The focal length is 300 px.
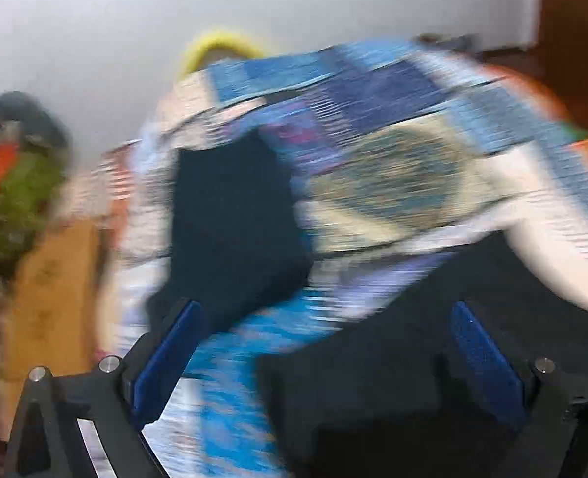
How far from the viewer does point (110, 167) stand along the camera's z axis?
0.770 meters

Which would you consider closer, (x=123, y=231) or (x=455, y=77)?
(x=455, y=77)

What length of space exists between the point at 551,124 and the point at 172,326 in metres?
0.532

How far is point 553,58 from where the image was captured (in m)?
1.215

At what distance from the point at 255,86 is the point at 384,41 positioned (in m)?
0.293

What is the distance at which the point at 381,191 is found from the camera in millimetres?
326

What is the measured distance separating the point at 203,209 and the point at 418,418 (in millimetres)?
372

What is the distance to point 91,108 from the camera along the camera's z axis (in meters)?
1.137

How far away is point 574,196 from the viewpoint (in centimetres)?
26.6

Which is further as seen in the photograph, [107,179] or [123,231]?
[107,179]

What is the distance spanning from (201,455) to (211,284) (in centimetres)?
20.5

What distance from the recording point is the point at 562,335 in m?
0.154

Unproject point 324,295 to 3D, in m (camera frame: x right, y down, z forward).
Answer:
(0.027, 0.051, 0.264)

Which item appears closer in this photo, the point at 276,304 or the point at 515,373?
the point at 515,373

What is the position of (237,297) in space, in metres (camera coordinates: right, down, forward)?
(-0.062, 0.064, 0.323)

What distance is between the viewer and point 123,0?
0.825 metres

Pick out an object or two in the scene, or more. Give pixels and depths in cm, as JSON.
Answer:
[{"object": "dark garment", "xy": [232, 218], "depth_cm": 38.9}, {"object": "pants", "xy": [546, 291], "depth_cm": 17.9}]

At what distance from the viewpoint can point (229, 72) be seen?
1.932 ft
